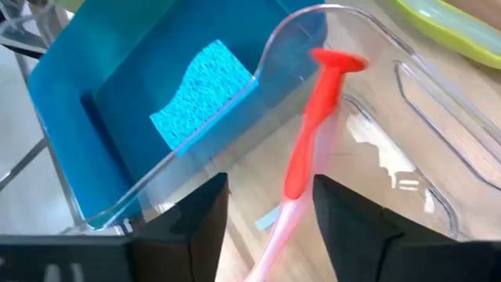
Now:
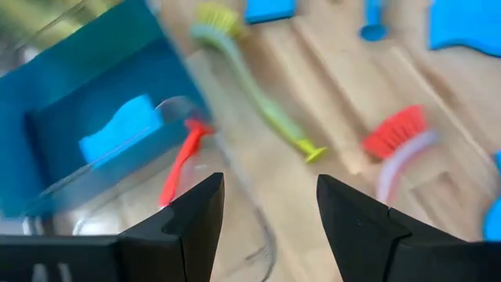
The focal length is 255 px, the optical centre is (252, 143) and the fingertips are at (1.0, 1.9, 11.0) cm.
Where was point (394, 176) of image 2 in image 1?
out of view
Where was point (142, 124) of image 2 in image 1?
[226, 81]
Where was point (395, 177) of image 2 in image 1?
out of view
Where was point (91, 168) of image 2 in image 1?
[176, 155]
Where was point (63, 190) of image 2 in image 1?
[147, 187]
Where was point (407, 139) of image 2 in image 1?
out of view
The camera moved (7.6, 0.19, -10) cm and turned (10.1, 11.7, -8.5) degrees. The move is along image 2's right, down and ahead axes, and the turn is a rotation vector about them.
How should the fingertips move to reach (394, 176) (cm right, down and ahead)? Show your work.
Match in image 1: out of view, so can't triangulate
Estimated depth ≈ 25.9 cm
Right of the camera ≈ 14.6 cm
Down from the camera ≈ 3.4 cm
Offset = (right, down, depth) - fingertips = (14.6, 3.4, 25.9) - (1.0, 1.9, 11.0) = (13.6, 1.5, 14.9) cm
Between the fingers? no
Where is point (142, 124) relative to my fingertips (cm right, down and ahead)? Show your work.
Match in image 1: (226, 81)
Lens distortion: small
With the camera's turn undone = (226, 81) rotated by (-10.1, -11.7, 8.5) degrees = (180, 119)
Parallax in x = 180 - 142 = 38 px
Pixels from centre = 180 - 252 = -72 px
Depth = (focal length × move right - pixels from centre × move ahead) / parallax = (255 × 7.6 - (-72) × (-10)) / 38 = (1938 - 720) / 38 = 1218 / 38 = 32.1 cm
Right of the camera = (x - centre x) × depth / focal length = (142 - 252) × 32.1 / 255 = -13.8 cm
Down from the camera = (y - centre y) × depth / focal length = (124 - 143) × 32.1 / 255 = -2.4 cm
Offset = (right, down, depth) - fingertips = (-13.8, -2.4, 32.1) - (1.0, 1.9, 11.0) = (-14.8, -4.3, 21.1) cm
Between the fingers? no
